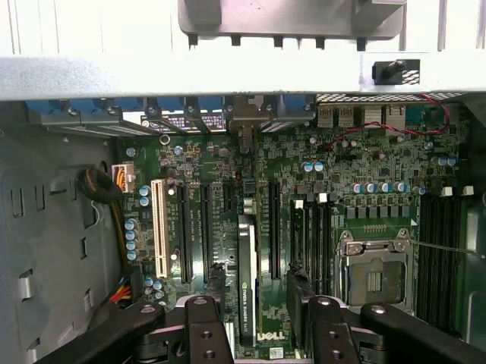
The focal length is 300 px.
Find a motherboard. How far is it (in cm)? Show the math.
Pixel: (321, 200)
Endpoints: (126, 248), (423, 220)
Span in pixels = √((423 − 126)² + (248 − 220)²) = 298 px
Physical span ≈ 27.5 cm
Depth = focal length × physical span / span in pixels = 300 × 27.5 / 298 = 27.7 cm
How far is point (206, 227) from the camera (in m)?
0.27
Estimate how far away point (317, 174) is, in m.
0.27
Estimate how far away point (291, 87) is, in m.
0.12
